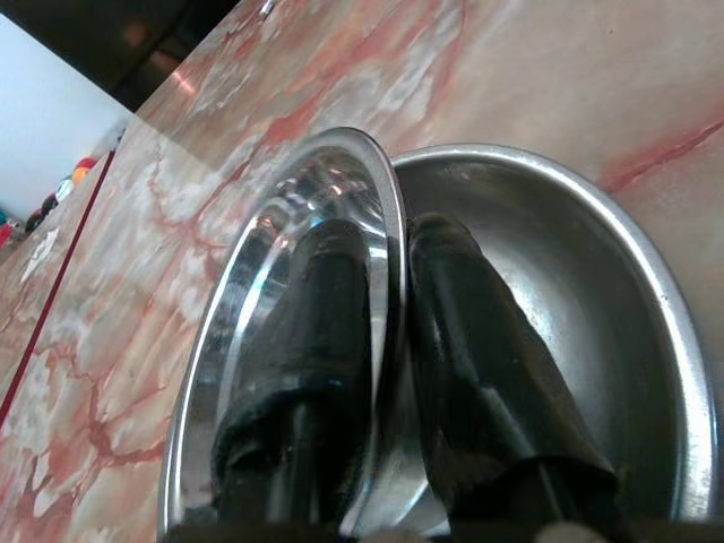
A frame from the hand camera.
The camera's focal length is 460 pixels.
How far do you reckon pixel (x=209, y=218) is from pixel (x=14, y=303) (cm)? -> About 61.5 cm
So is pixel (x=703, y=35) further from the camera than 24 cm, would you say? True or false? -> False
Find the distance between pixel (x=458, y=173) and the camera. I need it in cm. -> About 16.6 cm
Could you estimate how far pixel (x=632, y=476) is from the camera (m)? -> About 0.098 m
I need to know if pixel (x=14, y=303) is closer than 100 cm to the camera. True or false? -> True
